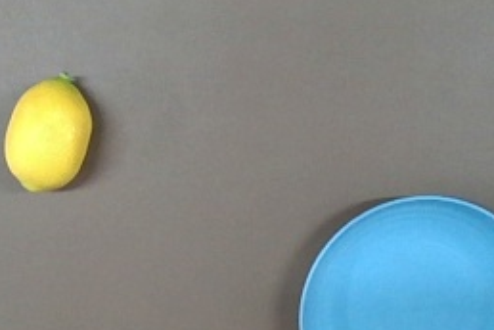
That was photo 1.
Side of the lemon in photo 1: left.
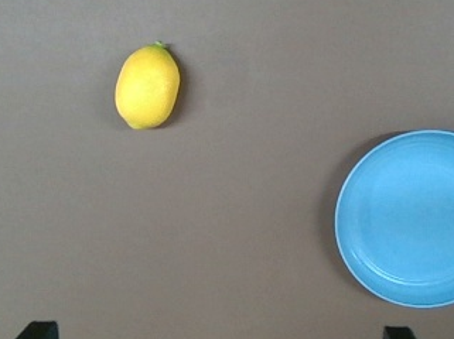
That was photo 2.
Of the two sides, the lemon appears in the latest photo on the left.
